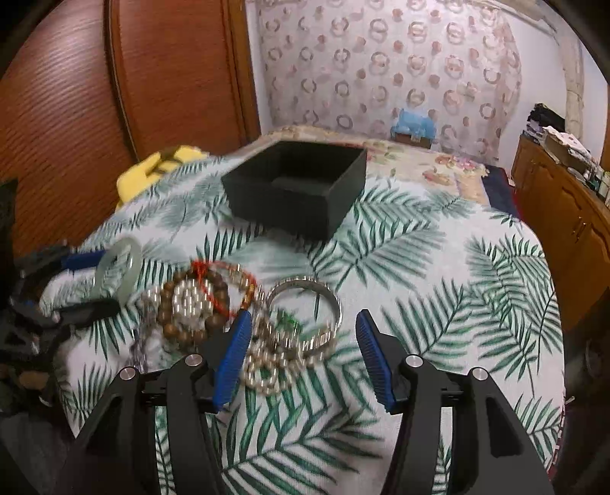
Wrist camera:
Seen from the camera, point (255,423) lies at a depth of 12.1 cm.
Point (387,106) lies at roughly 160.9 cm from the camera.
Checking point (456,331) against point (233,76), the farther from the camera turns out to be point (233,76).
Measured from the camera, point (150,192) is 37.6 cm away.
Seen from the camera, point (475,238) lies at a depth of 21.5 cm.
